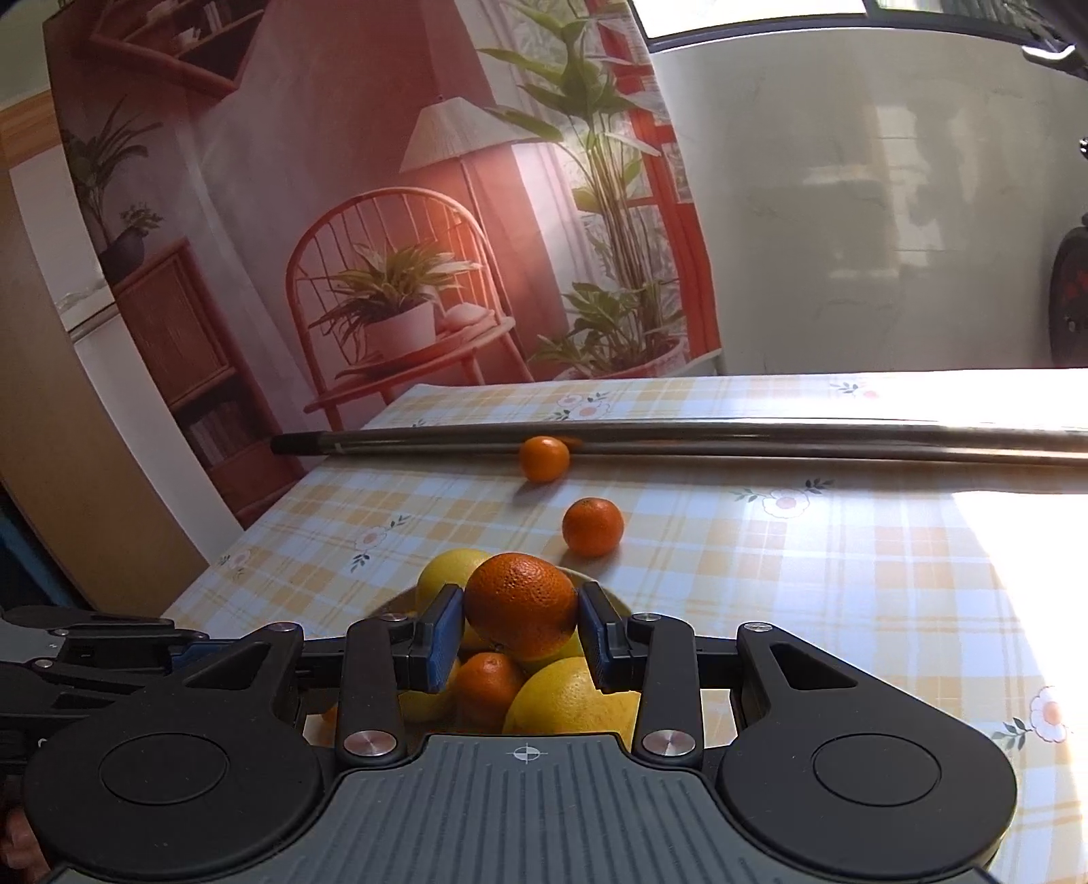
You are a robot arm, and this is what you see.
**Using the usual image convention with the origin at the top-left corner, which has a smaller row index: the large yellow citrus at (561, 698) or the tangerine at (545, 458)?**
the tangerine

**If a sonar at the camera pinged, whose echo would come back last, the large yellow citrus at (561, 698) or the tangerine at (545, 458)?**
the tangerine

